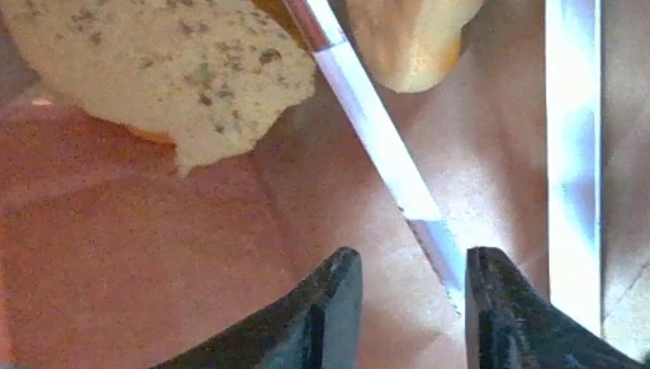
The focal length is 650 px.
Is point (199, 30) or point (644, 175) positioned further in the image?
point (199, 30)

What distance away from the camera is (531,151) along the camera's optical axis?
21.1 centimetres

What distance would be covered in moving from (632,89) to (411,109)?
9.2 centimetres

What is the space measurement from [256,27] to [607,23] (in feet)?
0.389

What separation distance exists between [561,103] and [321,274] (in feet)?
0.364

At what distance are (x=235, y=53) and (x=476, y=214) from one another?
0.344 ft

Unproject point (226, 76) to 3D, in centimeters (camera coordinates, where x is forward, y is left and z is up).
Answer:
(24.8, 3.5, 3.9)

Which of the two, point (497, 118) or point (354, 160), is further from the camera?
point (354, 160)

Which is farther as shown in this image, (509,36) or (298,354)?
(509,36)

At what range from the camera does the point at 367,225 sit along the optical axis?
29.0 centimetres

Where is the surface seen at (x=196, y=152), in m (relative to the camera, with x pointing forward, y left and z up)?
(0.275, 0.050, 0.013)

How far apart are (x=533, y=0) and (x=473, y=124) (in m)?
0.050

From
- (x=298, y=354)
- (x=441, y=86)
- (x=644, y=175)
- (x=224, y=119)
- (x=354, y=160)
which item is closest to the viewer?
(x=298, y=354)

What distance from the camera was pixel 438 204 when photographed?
253 mm

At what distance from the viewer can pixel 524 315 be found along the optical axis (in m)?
0.096

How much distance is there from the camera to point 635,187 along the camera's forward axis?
0.605 ft

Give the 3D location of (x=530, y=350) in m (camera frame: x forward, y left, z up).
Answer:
(0.082, -0.027, -0.022)

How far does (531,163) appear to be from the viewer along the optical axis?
0.696 feet

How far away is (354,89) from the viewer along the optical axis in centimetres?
17.2

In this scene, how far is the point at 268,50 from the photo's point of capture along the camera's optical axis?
241 millimetres

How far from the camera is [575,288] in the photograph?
0.695 feet

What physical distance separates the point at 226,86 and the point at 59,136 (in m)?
0.090

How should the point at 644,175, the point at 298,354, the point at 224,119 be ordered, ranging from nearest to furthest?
the point at 298,354 < the point at 644,175 < the point at 224,119
